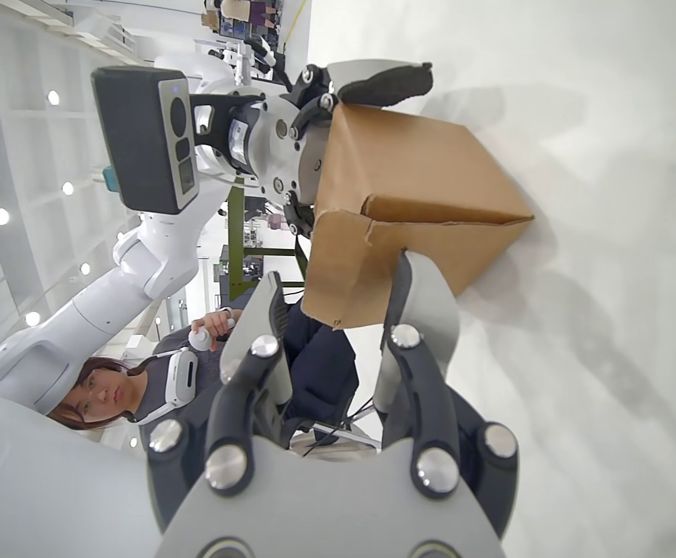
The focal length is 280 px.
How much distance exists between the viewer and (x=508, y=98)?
13.2 centimetres

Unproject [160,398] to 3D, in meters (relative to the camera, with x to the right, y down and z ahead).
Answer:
(-0.507, 0.339, 0.790)

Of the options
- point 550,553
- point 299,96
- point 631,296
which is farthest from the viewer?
point 299,96

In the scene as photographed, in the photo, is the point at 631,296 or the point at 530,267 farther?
the point at 530,267

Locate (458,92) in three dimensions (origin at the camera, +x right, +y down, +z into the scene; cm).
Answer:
(7.5, -11.7, 16.5)

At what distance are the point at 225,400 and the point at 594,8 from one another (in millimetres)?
188

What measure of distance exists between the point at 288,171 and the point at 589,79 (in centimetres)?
16.8

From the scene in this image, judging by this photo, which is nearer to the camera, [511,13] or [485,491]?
[485,491]

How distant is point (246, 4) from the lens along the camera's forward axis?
142.82 inches

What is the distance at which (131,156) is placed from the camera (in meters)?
0.131

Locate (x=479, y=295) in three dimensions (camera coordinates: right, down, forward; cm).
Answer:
(8.2, 0.9, 15.8)

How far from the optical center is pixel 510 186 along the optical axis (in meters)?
0.129

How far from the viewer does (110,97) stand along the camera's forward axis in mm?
115

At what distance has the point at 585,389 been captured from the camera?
0.104 metres

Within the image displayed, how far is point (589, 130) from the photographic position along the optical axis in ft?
0.321

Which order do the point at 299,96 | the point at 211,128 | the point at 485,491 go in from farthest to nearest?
the point at 211,128
the point at 299,96
the point at 485,491

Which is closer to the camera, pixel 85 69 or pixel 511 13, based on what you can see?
pixel 511 13

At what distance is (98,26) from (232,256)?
18.489 ft

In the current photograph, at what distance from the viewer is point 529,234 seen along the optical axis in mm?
126

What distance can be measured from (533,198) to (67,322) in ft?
2.031

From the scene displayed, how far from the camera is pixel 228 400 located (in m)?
0.072

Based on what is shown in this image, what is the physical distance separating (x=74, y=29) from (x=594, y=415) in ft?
20.869

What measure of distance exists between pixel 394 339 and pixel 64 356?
58.2 cm
